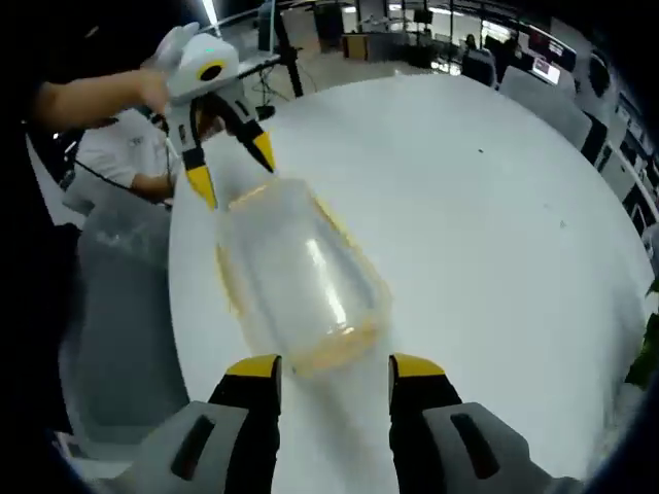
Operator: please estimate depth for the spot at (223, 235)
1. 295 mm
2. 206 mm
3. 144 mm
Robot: 1
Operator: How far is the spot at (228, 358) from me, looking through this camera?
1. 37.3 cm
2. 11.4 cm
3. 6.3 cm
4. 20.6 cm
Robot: 4
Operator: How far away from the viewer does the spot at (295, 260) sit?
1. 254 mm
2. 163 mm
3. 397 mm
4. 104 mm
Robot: 1
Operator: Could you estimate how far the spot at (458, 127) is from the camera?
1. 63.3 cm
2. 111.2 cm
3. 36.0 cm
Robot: 3
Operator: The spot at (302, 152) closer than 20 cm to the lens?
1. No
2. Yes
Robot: 1
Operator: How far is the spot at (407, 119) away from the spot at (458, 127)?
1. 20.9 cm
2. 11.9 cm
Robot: 2
